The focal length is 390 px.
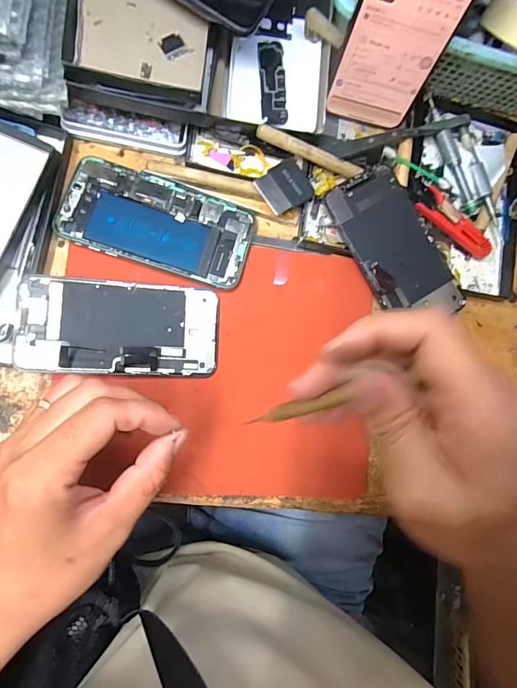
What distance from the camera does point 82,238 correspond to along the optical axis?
30.7 centimetres

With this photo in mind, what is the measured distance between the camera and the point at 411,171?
0.354m

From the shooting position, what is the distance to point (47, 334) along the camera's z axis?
0.289m

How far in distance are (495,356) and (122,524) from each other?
34.1 cm

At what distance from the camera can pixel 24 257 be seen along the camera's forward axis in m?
0.292

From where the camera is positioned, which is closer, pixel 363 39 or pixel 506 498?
pixel 506 498

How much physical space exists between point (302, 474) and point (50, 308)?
0.233 metres

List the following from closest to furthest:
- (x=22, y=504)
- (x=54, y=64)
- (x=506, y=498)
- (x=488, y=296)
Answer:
1. (x=506, y=498)
2. (x=22, y=504)
3. (x=54, y=64)
4. (x=488, y=296)

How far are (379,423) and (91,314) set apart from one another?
0.229 m

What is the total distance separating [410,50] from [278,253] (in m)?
0.181

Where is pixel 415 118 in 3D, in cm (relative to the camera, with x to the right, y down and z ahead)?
(14.7, -21.1, 37.0)

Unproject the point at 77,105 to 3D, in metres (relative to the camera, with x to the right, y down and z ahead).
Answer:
(-0.143, -0.188, 0.311)

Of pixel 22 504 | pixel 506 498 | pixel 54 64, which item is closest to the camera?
pixel 506 498

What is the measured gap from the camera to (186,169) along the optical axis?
0.325m

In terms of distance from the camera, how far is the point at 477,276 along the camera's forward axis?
0.370m

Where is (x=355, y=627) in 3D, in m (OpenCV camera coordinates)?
(0.078, 0.229, 0.318)

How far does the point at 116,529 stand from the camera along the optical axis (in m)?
0.207

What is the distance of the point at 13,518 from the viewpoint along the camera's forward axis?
0.588ft

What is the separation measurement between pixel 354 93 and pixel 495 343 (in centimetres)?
25.8

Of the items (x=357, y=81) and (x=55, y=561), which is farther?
(x=357, y=81)

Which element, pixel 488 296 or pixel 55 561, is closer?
pixel 55 561

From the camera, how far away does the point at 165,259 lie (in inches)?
12.47

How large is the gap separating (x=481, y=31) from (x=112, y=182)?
1.103ft
